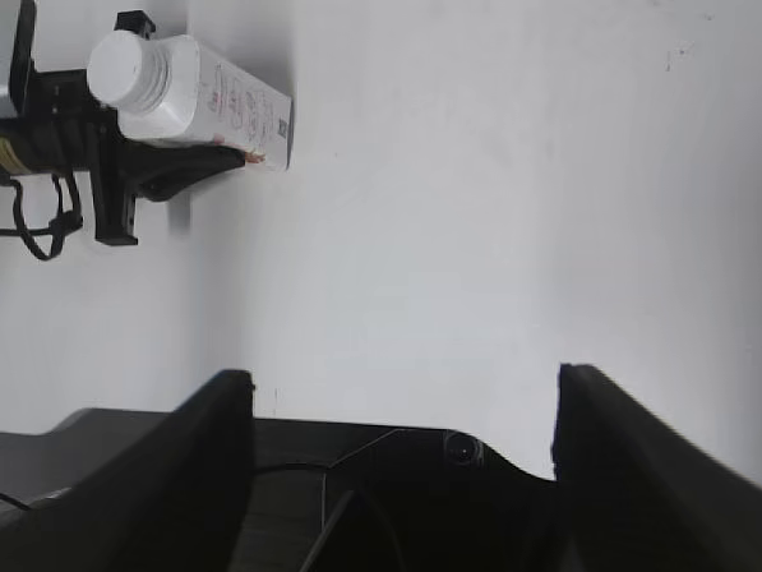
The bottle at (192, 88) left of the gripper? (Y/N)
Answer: Y
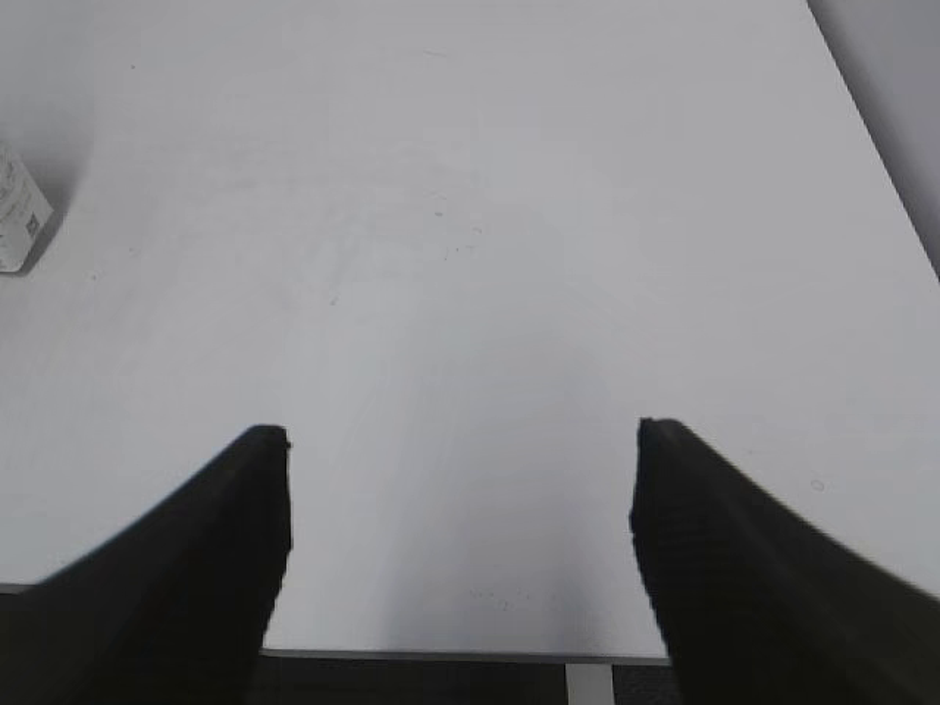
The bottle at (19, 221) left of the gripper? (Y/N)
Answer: Y
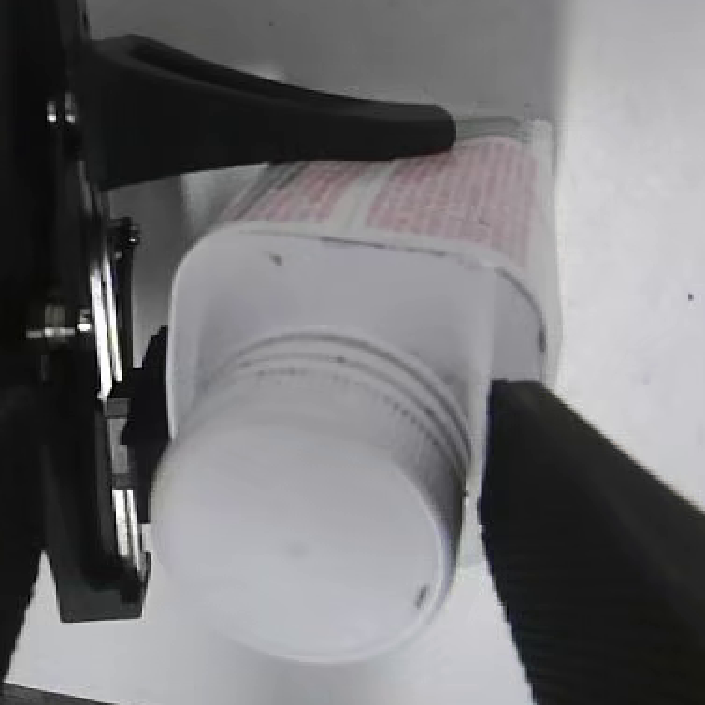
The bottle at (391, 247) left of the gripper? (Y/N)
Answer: N
